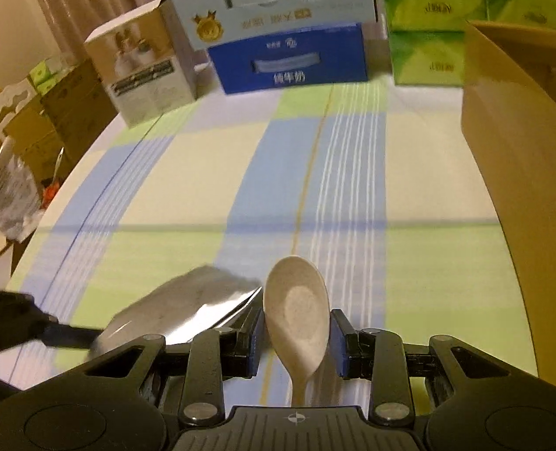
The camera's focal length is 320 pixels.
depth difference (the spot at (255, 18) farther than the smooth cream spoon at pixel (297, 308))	238 mm
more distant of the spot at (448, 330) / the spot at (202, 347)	the spot at (448, 330)
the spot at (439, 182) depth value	275 mm
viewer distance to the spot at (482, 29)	217 mm
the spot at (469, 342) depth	179 mm
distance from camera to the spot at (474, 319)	187 mm
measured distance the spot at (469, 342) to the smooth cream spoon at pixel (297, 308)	128 mm
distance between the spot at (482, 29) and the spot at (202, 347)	326 mm
